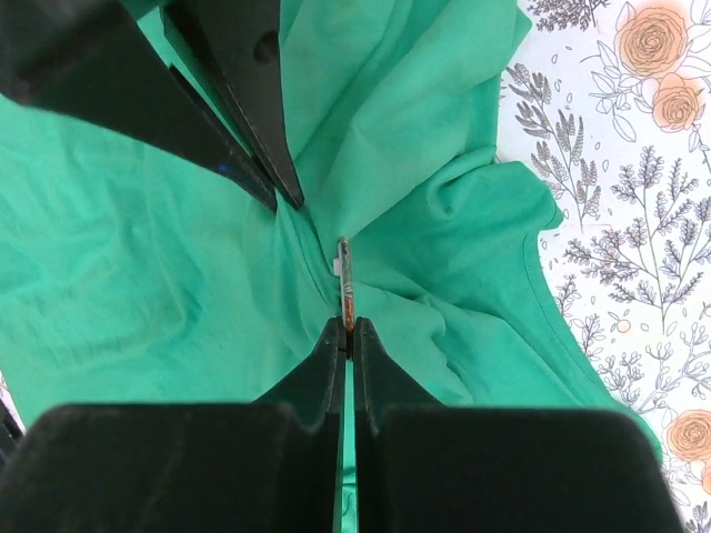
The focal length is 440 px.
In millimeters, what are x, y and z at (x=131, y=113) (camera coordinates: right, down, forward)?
(-48, -34, 92)

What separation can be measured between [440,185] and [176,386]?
232 mm

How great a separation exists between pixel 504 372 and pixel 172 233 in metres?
0.238

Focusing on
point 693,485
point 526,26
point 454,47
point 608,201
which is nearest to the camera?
point 454,47

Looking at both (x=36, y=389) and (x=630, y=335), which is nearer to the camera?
(x=630, y=335)

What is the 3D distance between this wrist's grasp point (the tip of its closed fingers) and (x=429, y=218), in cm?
13.4

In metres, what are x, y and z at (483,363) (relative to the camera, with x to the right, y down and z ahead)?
(0.083, 0.060, 0.284)

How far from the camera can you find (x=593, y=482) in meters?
0.031

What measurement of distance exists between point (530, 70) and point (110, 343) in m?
0.335

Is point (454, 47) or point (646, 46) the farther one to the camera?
point (646, 46)

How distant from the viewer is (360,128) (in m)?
0.233

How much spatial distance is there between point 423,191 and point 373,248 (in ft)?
0.157

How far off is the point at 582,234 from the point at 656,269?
0.175 ft

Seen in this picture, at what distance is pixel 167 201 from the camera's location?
28.5cm

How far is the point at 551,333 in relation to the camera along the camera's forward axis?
0.286 meters

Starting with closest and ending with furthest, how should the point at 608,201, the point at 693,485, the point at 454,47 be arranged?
the point at 454,47, the point at 608,201, the point at 693,485

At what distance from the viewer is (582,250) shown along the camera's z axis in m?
0.282

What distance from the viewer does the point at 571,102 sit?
26.5cm

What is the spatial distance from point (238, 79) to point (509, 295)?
0.224 metres

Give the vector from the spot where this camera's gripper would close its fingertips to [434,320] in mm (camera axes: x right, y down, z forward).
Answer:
(49, 10, 114)

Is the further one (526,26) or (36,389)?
(36,389)

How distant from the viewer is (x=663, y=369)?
29.3 cm

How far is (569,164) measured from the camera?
272 millimetres

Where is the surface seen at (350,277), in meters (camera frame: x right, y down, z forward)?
(-0.002, 0.002, 0.142)

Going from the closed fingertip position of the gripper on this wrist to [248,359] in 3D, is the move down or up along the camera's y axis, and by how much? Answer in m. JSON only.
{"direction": "down", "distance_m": 0.042}

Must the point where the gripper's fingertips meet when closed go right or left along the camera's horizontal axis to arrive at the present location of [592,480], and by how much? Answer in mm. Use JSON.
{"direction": "right", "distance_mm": 18}

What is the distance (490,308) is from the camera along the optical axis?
283 millimetres
